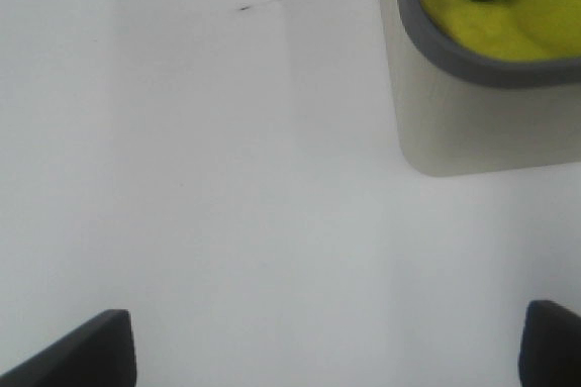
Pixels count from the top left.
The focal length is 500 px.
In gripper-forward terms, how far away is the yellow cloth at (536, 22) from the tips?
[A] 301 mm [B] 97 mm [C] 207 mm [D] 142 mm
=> [A] 301 mm
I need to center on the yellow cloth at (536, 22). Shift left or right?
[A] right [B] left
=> [A] right
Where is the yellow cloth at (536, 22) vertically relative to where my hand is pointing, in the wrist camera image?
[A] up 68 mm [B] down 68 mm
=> [A] up 68 mm
